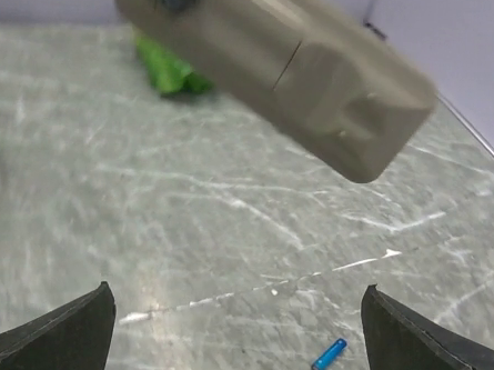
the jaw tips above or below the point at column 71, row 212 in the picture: Below.
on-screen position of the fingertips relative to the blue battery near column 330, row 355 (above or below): Above.
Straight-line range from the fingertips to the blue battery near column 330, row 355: 0.281 meters.
